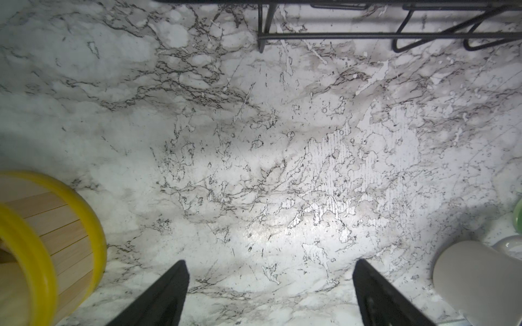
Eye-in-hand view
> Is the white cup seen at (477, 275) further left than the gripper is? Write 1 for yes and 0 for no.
0
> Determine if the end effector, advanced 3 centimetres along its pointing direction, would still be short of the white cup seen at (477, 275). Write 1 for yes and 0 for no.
1
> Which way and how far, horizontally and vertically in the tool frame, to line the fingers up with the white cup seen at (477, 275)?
right: 22.3 centimetres, down: 9.5 centimetres
